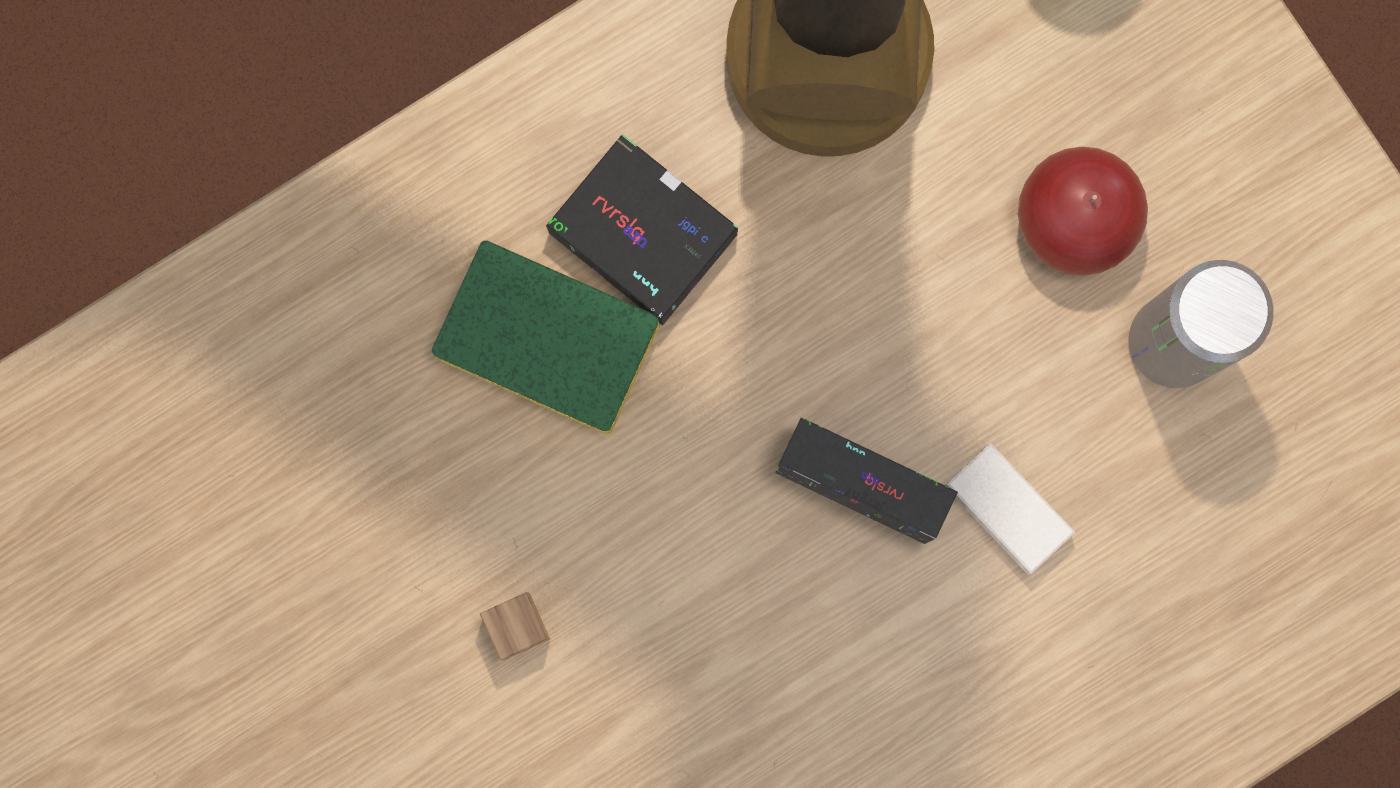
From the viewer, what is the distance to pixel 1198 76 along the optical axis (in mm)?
1418

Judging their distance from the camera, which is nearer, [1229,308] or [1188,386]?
[1229,308]

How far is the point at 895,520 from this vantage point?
1.328m

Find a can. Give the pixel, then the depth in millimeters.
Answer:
(1201, 324), 1268 millimeters

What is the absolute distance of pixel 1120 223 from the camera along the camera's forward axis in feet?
4.421

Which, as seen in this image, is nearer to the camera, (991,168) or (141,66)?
(991,168)

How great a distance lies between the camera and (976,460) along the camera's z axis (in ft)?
4.520

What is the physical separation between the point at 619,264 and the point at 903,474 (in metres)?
0.199

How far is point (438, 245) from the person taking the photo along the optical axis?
140.9cm

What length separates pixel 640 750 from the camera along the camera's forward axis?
1.380 meters

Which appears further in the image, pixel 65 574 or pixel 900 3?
pixel 65 574

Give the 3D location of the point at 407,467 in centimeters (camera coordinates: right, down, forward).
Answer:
(-16.4, 4.1, 139.6)

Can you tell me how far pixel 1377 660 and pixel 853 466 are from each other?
321mm

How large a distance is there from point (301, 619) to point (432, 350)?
167 millimetres

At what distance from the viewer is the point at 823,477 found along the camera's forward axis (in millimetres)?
1321

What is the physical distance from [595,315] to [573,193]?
6.9 centimetres

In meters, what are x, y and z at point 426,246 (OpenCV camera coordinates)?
(-0.155, -0.083, 1.409)

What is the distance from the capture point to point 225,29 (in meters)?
2.353

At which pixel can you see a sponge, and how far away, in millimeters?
(546, 337), 1376 millimeters
